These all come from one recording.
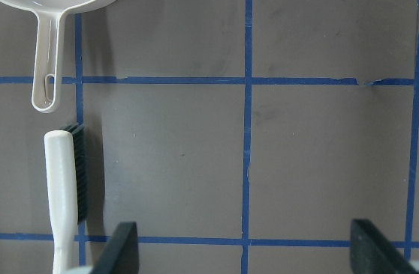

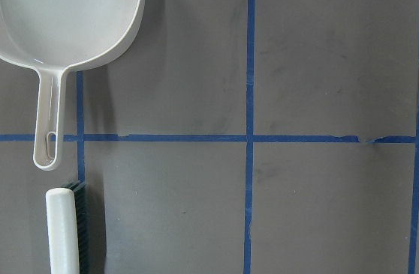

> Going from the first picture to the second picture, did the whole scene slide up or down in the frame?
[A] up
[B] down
B
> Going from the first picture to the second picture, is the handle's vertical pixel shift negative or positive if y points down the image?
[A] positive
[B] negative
A
